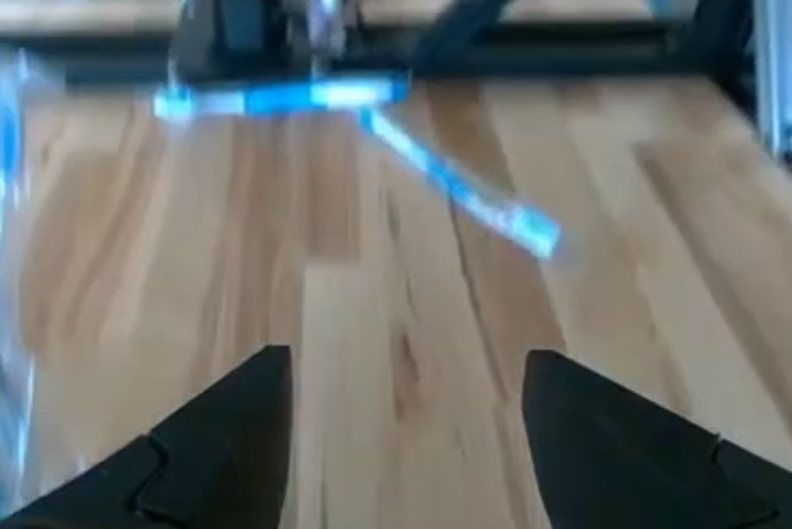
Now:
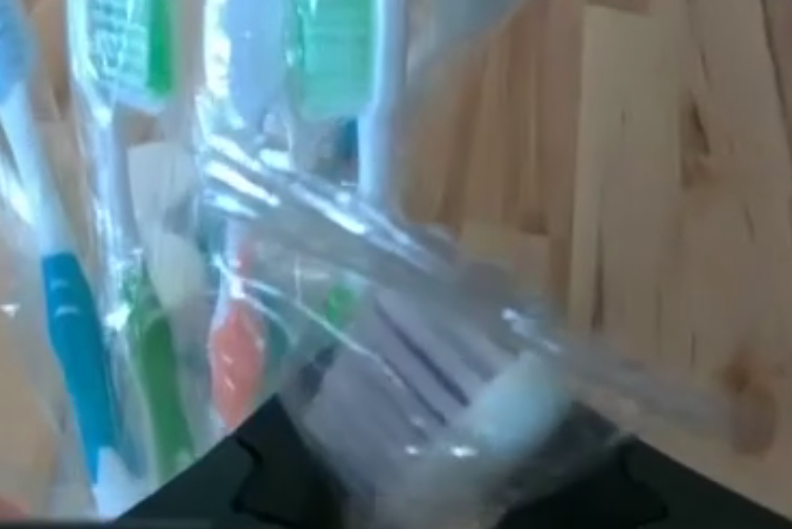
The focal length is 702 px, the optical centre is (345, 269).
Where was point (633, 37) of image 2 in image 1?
[346, 285]
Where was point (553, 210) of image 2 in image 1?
hidden
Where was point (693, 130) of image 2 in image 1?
[403, 361]
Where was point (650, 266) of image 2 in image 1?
[372, 505]
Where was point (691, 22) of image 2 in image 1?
[396, 262]
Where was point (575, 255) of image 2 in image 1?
[300, 510]
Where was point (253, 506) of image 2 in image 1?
on the gripper
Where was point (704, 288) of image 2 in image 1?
[422, 516]
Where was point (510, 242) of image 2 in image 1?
hidden
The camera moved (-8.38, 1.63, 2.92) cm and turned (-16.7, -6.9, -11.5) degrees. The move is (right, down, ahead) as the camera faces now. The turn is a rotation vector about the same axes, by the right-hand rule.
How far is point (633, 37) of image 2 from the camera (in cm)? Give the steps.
Match in image 1: (346, 285)
Lens distortion: small
Corrected for the turn = (346, 285) rotated by (16.7, 6.9, 11.5) degrees = (450, 85)
Shift in x = 450 - 633 = -183 px
Pixels from centre = 450 - 345 = 105 px
Depth = (focal length * move right - pixels from centre * move ahead) / shift = (702 * (-8.38) - 105 * 2.92) / (-183) = (-5882.76 - 306.6) / (-183) = -6189.36 / (-183) = 33.8 cm
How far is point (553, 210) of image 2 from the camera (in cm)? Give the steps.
Match in image 1: hidden, so can't triangulate
Depth by eye ~ 28.6 cm
